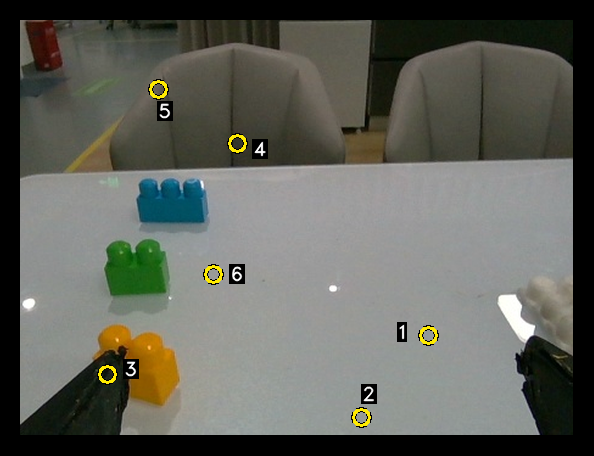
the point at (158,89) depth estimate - 39 inches
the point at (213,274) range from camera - 23 inches
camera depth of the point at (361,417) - 16 inches
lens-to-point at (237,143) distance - 40 inches
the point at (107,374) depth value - 3 inches
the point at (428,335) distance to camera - 19 inches
